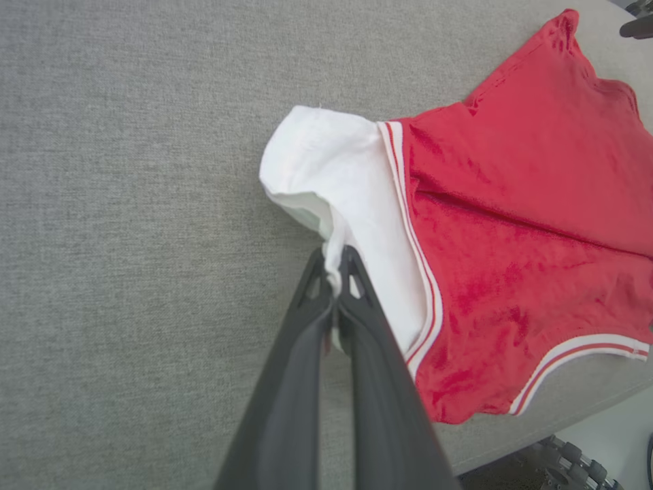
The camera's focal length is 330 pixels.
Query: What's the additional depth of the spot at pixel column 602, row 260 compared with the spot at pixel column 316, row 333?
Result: 16.9 centimetres.
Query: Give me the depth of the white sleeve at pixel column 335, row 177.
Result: 16.3 centimetres.
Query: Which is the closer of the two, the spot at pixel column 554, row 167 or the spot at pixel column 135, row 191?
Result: The spot at pixel column 135, row 191.
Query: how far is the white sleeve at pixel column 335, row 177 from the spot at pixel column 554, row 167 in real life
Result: 19.5 centimetres.
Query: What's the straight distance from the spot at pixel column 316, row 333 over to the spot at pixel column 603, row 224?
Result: 28.5 centimetres.
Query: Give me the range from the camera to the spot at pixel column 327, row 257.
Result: 9.5 centimetres.
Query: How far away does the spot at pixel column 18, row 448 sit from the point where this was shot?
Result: 12.1 centimetres.
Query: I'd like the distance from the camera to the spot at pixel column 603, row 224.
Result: 25.5 centimetres.
